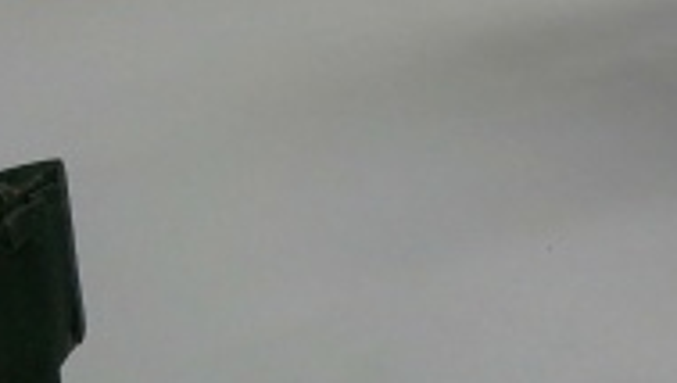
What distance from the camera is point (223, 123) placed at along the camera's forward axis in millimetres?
275

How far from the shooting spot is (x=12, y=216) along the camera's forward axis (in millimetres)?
80

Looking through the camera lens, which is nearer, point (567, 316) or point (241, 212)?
point (567, 316)

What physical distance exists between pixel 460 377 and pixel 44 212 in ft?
0.410

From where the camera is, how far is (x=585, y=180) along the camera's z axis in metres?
0.241

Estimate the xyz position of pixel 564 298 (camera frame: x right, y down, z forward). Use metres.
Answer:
(0.060, 0.028, 0.204)

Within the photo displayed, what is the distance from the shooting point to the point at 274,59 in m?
0.309

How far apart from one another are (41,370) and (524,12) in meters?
0.287

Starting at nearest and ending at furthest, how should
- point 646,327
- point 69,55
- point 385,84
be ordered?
point 646,327 → point 385,84 → point 69,55

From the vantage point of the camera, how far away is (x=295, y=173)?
0.251 m

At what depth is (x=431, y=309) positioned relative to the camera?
0.203m

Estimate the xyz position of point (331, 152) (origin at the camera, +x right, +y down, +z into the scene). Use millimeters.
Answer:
(-2, -13, 259)

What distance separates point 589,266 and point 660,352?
3.2 cm

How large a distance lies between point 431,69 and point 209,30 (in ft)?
0.323

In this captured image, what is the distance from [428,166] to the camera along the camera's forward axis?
0.251 meters

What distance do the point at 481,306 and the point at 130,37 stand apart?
199mm

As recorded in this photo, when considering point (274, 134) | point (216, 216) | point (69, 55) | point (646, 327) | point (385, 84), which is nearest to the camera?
point (646, 327)

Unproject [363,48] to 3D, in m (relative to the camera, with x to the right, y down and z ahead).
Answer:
(0.011, -0.058, 0.313)

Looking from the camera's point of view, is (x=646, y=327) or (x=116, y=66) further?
(x=116, y=66)

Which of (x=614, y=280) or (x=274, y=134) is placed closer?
(x=614, y=280)

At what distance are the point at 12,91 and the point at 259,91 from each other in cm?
9.3

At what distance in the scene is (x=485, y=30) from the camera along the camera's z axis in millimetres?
321

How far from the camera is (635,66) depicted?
292 mm
